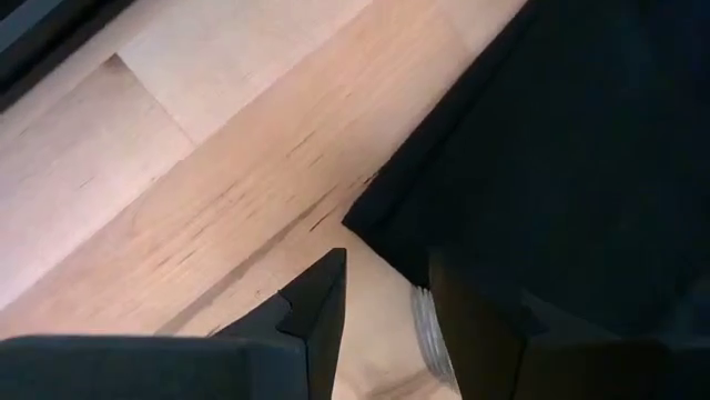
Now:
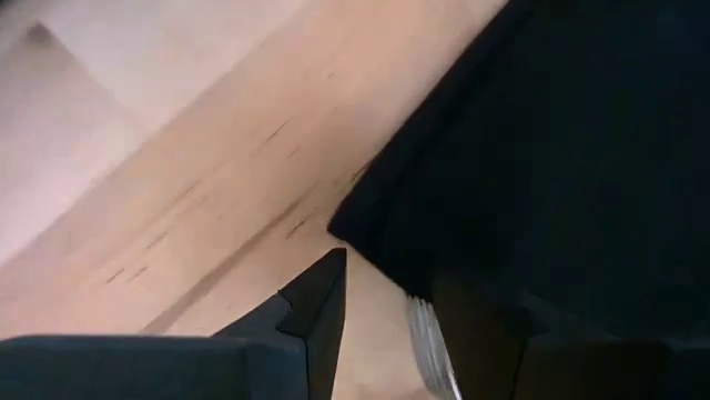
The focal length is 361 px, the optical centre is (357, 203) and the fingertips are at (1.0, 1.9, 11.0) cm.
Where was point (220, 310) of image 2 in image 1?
[250, 295]
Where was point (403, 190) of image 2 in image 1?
[409, 192]
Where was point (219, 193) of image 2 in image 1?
[252, 193]
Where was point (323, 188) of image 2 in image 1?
[341, 189]
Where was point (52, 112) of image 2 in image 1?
[119, 124]
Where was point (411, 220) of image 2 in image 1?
[415, 218]
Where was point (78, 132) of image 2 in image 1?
[138, 141]
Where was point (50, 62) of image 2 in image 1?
[120, 85]
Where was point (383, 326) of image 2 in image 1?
[388, 311]
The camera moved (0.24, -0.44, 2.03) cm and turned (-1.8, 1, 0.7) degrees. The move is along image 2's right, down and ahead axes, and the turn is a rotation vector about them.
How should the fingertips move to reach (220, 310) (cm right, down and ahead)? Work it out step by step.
Match in image 1: (250, 295)
Lens distortion: small
Corrected for the turn = (250, 295) rotated by (1.8, -1, -0.7) degrees = (245, 285)
Disparity in x = 245 − 220 = 25 px
Pixels from centre = 245 − 357 = -112 px
Depth = (focal length × move right − pixels from centre × move ahead) ÷ disparity = (361 × 0.24 − (-112) × 2.03) ÷ 25 = (86.64 − (-227.36)) ÷ 25 = 314 ÷ 25 = 12.6 cm
Right of the camera = (x − centre x) × depth ÷ focal length = (220 − 357) × 12.6 ÷ 361 = -4.8 cm
Down from the camera = (y − centre y) × depth ÷ focal length = (310 − 203) × 12.6 ÷ 361 = 3.7 cm
Offset = (right, down, depth) − fingertips = (-4.8, 3.7, 12.6) − (1.0, 1.9, 11.0) = (-5.8, 1.8, 1.6) cm
If I closed now, would that point be between the fingertips? no
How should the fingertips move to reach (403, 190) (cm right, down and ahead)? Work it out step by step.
Match in image 1: (409, 192)
Lens distortion: small
Corrected for the turn = (409, 192) rotated by (1.8, -1, -0.7) degrees = (402, 180)
Disparity in y = 180 − 190 = -10 px
Pixels from centre = 180 − 203 = -23 px
Depth = (focal length × move down − pixels from centre × move ahead) ÷ disparity = (361 × (-0.44) − (-23) × 2.03) ÷ (-10) = (-158.84 − (-46.69)) ÷ (-10) = -112.15 ÷ (-10) = 11.2 cm
Right of the camera = (x − centre x) × depth ÷ focal length = (403 − 357) × 11.2 ÷ 361 = 1.4 cm
Down from the camera = (y − centre y) × depth ÷ focal length = (190 − 203) × 11.2 ÷ 361 = -0.4 cm
Offset = (right, down, depth) − fingertips = (1.4, -0.4, 11.2) − (1.0, 1.9, 11.0) = (0.4, -2.3, 0.2) cm
If I closed now, would that point be between the fingertips? no
